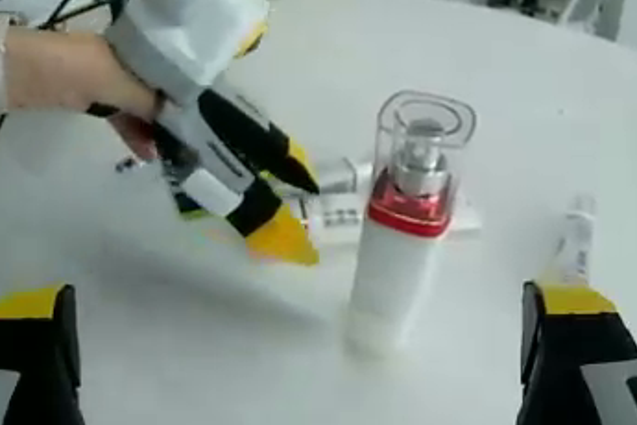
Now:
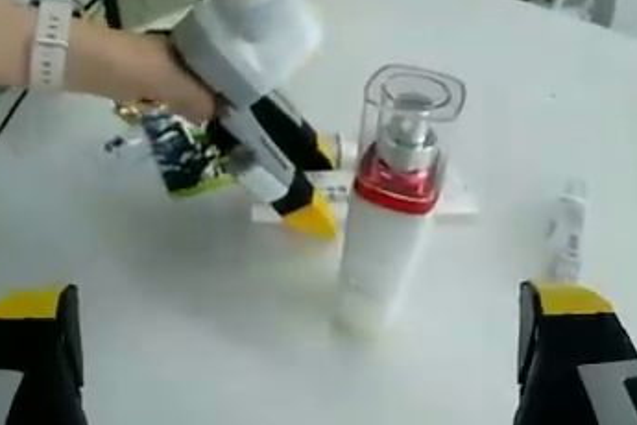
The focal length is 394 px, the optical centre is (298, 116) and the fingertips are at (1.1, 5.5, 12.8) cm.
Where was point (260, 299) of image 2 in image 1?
[269, 320]
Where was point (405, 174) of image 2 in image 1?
[417, 198]
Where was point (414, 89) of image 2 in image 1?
[426, 116]
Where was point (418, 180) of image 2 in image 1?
[430, 203]
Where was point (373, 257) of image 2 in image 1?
[386, 279]
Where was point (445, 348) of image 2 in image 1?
[454, 365]
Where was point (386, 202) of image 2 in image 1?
[399, 225]
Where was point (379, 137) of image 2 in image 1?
[392, 163]
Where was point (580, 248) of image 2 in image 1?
[588, 264]
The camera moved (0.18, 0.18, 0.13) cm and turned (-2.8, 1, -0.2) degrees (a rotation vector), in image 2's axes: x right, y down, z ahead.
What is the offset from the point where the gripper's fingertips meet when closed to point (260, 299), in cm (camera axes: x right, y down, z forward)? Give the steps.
Same point in image 1: (269, 320)
Lens distortion: too large to triangulate
Depth ≈ 24.6 cm
Right of the camera ≈ -2.6 cm
Down from the camera ≈ 12.4 cm
From the fingertips = (right, down, depth) − fingertips = (-2.6, 12.4, 24.6) − (1.1, 5.5, 12.8) = (-3.7, 6.9, 11.8) cm
Is that point where the fingertips would close? no
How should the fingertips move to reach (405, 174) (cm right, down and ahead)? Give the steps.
Same point in image 1: (417, 198)
Lens distortion: small
Corrected for the turn = (417, 198) rotated by (2.8, -1, 0.2) degrees = (408, 178)
Disparity in y = 178 − 174 = 4 px, too small to triangulate
Depth ≈ 15.7 cm
Right of the camera ≈ 4.4 cm
Down from the camera ≈ 2.4 cm
From the fingertips = (right, down, depth) − fingertips = (4.4, 2.4, 15.7) − (1.1, 5.5, 12.8) = (3.3, -3.1, 2.9) cm
Is that point where the fingertips would close? no
